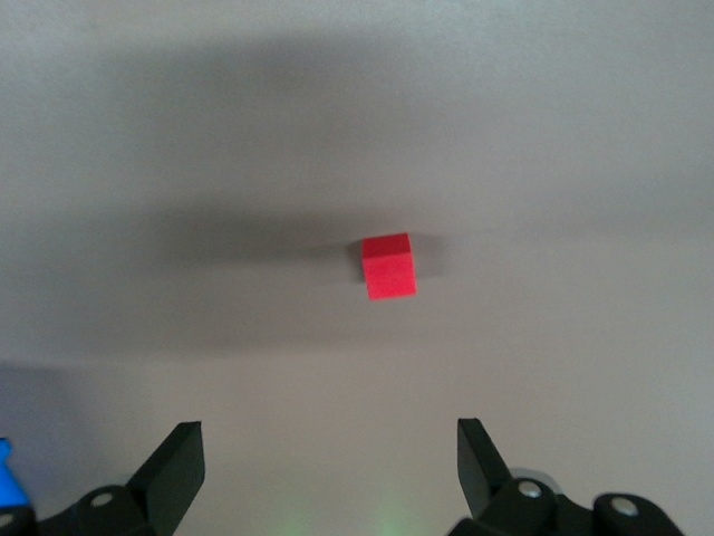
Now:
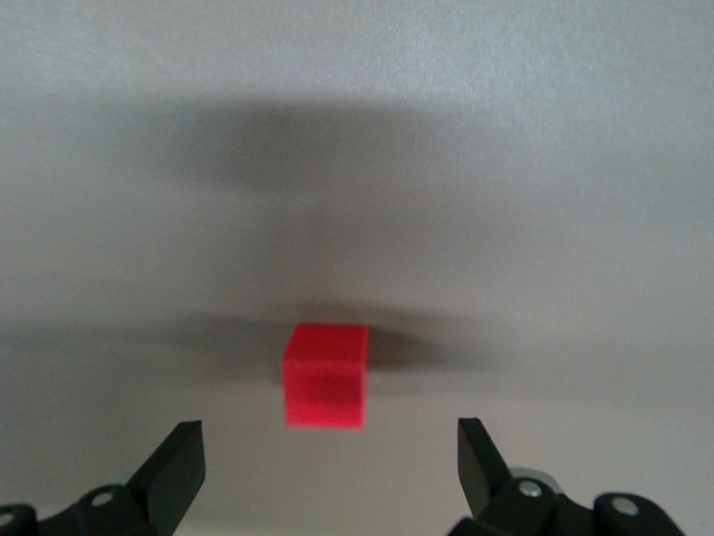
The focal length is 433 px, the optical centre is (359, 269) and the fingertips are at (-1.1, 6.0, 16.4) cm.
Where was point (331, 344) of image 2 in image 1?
[390, 246]
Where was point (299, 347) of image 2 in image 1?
[370, 251]
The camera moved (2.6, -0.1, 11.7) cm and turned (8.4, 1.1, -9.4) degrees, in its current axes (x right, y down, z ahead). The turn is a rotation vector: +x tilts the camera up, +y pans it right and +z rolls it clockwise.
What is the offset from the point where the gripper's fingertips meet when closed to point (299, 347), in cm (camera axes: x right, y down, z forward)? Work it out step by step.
In image 1: (370, 251)
Lens distortion: small
With the camera's turn undone = (370, 251) rotated by (-8.4, -1.1, 9.4) degrees = (359, 316)
Disparity in x = 359 − 299 = 60 px
Pixels from centre = 359 − 359 = 0 px
Depth = (focal length × move right − pixels from centre × move ahead) / disparity = (433 × 2.6 − 0 × 11.7) / 60 = (1125.8 − 0) / 60 = 1125.8 / 60 = 18.8 cm
Right of the camera = (x − centre x) × depth / focal length = (299 − 359) × 18.8 / 433 = -2.6 cm
Down from the camera = (y − centre y) × depth / focal length = (347 − 269) × 18.8 / 433 = 3.4 cm
From the fingertips = (right, down, depth) − fingertips = (-2.6, 3.4, 18.8) − (-1.1, 6.0, 16.4) = (-1.5, -2.6, 2.4) cm
Between the fingers? no
